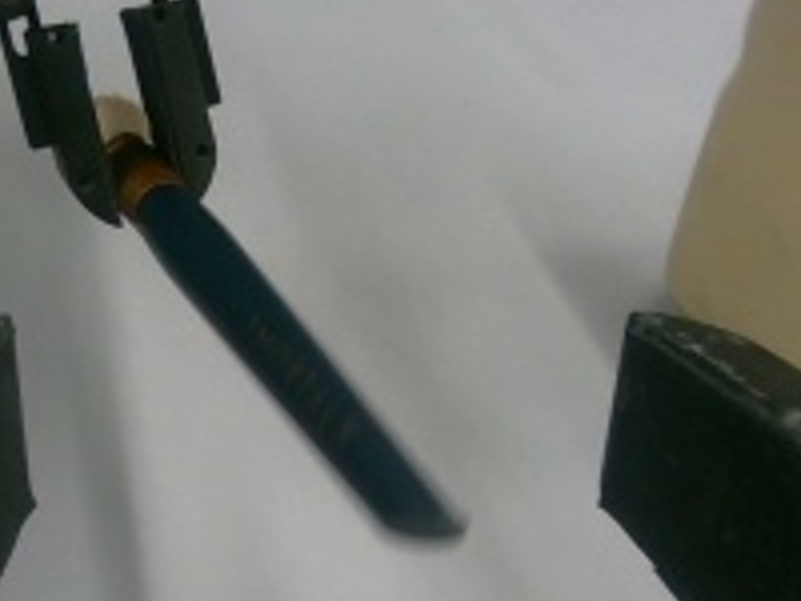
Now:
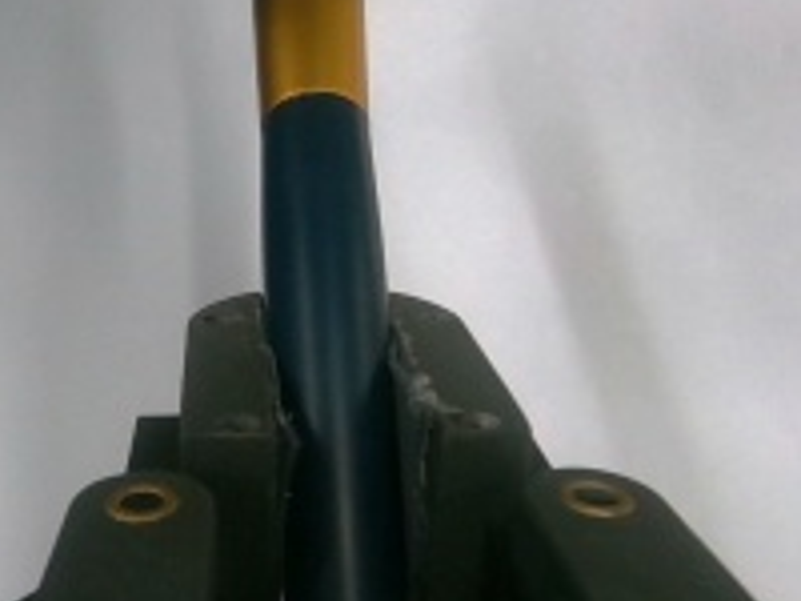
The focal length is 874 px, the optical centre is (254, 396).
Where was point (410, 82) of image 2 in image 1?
hidden
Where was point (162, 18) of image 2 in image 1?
[65, 237]
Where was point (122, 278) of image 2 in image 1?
[39, 427]
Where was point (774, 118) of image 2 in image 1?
[499, 311]
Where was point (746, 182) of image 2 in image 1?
[483, 353]
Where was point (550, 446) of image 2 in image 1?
[359, 533]
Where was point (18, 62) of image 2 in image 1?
out of view
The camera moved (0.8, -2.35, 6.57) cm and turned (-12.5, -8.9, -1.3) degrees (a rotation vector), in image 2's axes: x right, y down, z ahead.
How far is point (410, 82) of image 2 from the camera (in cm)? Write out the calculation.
Match in image 1: hidden, so can't triangulate
Estimated depth ~ 22.4 cm
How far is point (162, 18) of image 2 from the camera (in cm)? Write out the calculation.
Match in image 1: (65, 237)
Lens distortion: small
With the camera's turn undone = (65, 237) rotated by (12.5, 8.9, 1.3) degrees = (202, 31)
Parallax in x = 202 - 162 = 40 px
Pixels from centre = 202 - 254 = -52 px
Depth = (focal length * move right - pixels from centre * move ahead) / parallax = (874 * 0.8 - (-52) * 6.57) / 40 = (699.2 - (-341.64)) / 40 = 1040.84 / 40 = 26.0 cm
